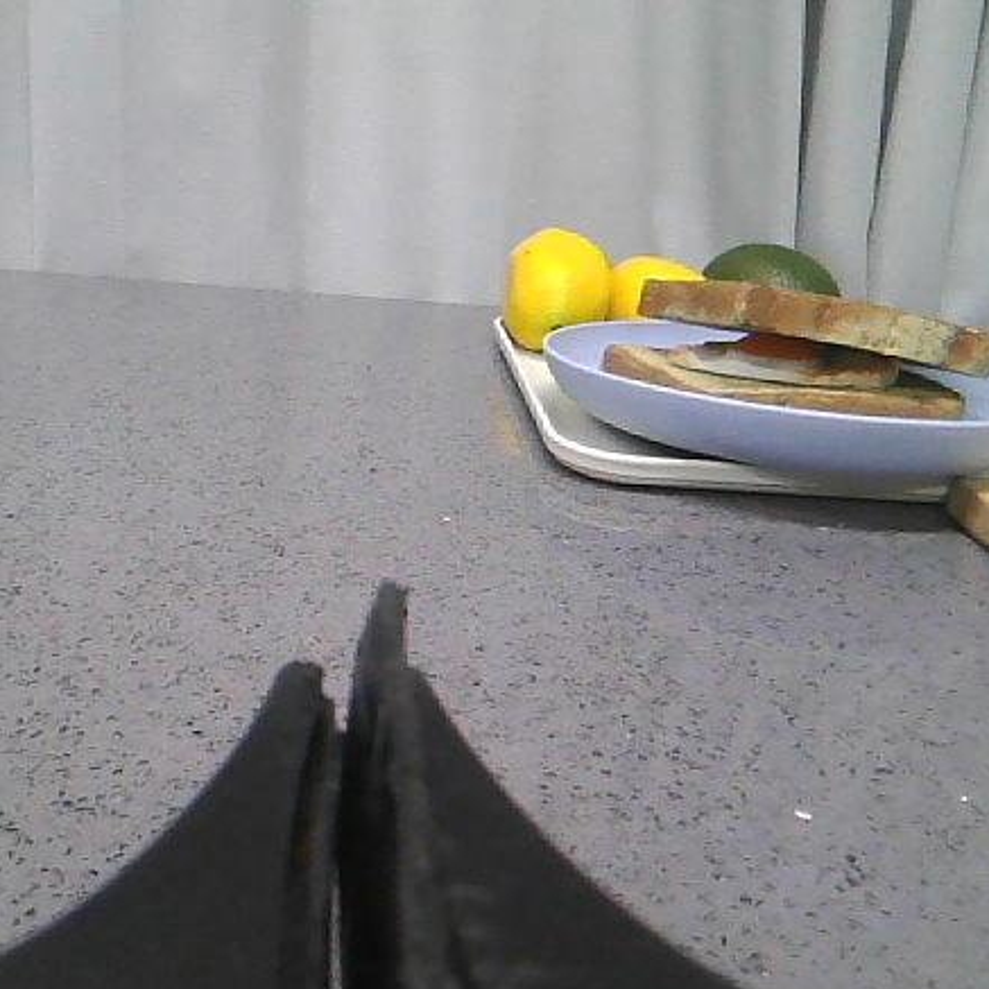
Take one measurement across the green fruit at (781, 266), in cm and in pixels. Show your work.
Actual span ≈ 6.4 cm
Edges: (715, 257), (829, 273)
Span in pixels = √((829 - 715)² + (273 - 257)²) = 115 px
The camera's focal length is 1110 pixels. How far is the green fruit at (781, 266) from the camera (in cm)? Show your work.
Distance from the camera = focal length × actual span / span in pixels = 1110 × 6.4 / 115 = 61.8 cm
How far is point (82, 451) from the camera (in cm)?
46.0
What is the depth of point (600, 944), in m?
0.07
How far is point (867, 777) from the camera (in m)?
0.28
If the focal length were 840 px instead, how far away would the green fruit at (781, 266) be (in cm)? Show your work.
Distance from the camera = focal length × actual span / span in pixels = 840 × 6.4 / 115 = 46.7 cm
